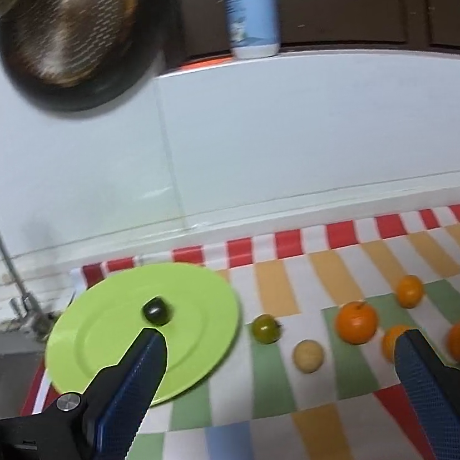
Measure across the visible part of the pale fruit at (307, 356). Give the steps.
Actual size ≈ 2.8 cm
Edge pixels: (296, 368), (320, 344)
Size in pixels = √((320 - 296)² + (368 - 344)²) = 34 px
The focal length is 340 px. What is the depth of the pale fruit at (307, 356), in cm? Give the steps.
Depth = focal length × actual size / size in pixels = 340 × 2.8 / 34 = 28.0 cm
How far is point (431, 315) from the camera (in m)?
0.320
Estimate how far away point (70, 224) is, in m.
0.404
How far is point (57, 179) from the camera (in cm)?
37.1
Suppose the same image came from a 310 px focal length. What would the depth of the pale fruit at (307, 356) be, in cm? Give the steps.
Depth = focal length × actual size / size in pixels = 310 × 2.8 / 34 = 25.5 cm
